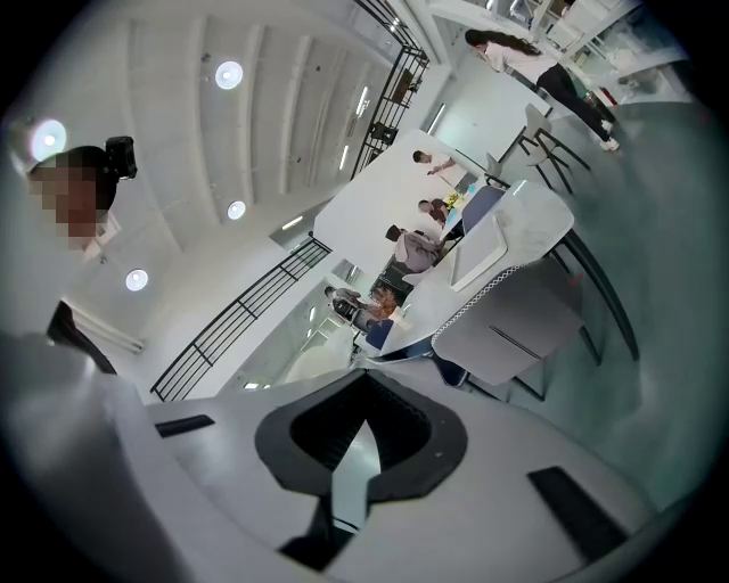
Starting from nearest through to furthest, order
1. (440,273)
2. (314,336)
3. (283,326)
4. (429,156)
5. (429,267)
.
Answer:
(440,273)
(429,267)
(429,156)
(283,326)
(314,336)

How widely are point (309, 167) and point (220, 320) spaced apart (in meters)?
6.385

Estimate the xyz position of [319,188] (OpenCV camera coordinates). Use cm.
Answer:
(-211.9, -446.1, 700.2)

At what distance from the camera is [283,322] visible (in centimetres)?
403.6

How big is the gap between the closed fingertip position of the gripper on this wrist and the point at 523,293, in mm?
392

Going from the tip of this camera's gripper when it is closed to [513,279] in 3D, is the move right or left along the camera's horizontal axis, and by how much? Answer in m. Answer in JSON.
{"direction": "right", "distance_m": 0.302}

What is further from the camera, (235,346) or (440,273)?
(235,346)

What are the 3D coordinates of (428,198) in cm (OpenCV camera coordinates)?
(120.5, -172.1, 302.2)

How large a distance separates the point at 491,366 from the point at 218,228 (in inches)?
275.27

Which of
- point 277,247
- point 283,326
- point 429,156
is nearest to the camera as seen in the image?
point 429,156

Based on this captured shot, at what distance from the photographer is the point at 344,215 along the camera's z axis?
4.355 m

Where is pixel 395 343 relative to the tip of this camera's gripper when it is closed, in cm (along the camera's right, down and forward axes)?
(17.3, 26.6, 84.2)

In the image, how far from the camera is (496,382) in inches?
18.55

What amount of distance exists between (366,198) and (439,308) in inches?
146.18

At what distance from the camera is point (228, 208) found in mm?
3386

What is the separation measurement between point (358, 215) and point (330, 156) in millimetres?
4733

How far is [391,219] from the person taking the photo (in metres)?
3.735

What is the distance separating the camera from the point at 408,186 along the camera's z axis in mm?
3070

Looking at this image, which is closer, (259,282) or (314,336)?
(259,282)

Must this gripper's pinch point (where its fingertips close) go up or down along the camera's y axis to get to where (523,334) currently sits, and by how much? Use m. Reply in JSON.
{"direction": "down", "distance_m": 0.065}

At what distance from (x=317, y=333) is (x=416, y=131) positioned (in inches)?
255.63

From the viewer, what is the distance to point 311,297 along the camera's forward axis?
4781mm

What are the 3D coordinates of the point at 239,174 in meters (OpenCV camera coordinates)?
(-3.972, -3.534, 4.103)

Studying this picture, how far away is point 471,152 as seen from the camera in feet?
11.729

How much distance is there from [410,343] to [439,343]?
365 mm

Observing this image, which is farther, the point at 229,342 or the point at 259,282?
the point at 259,282

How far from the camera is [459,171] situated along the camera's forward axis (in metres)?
2.238
